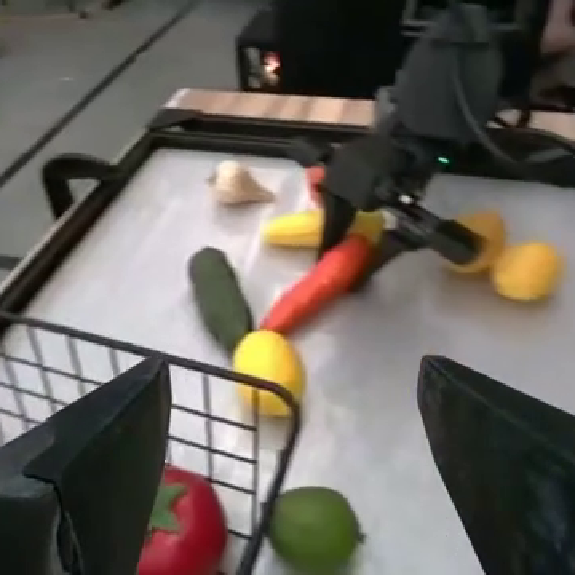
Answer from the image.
To bring the yellow lemon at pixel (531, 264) into the middle of the view after focusing on the red pepper at pixel (331, 278), should I tell the operator to pan left or right? -> Right
In the camera image, the tomato at pixel (186, 543) is absent from which side of the red pepper at pixel (331, 278): left or right? -> Right
Reading the objects left to right like words in a sentence, does the tomato at pixel (186, 543) come before or after the green fruit at pixel (313, 526)? -> Before
Suppose a depth-based mist overlay is applied to the picture. Which of the red pepper at pixel (331, 278) or the green fruit at pixel (313, 526) would be hidden more by the mist? -> The red pepper
Which side edge, left or right, could the yellow lemon reach with the shorter sideways trip? -> Right
